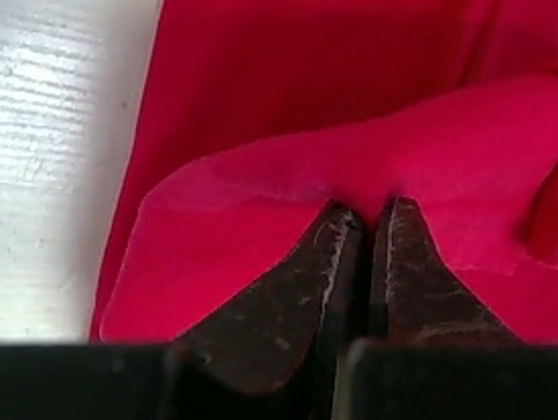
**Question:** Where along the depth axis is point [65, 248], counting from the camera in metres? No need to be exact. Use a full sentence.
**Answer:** The camera is separated from point [65, 248] by 0.23 m.

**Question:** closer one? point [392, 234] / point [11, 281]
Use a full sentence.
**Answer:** Between point [392, 234] and point [11, 281], the one more in the foreground is point [392, 234].

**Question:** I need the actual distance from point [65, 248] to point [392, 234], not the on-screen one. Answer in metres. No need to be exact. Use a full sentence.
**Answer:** A straight line from point [65, 248] to point [392, 234] would be 0.14 m long.

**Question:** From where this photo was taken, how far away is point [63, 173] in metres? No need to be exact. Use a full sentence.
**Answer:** The estimated depth of point [63, 173] from the camera is 0.22 m.

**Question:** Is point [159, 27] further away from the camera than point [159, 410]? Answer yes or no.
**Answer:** yes

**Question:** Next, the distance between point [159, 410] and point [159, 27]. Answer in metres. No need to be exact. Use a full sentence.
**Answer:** Point [159, 410] and point [159, 27] are 0.18 m apart.

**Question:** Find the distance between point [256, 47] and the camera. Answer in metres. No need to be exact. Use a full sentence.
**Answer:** Relative to the camera, point [256, 47] sits at a depth of 0.22 m.

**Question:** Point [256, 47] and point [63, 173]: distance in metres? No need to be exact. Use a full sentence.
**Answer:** The vector from point [256, 47] to point [63, 173] has a length of 0.06 m.

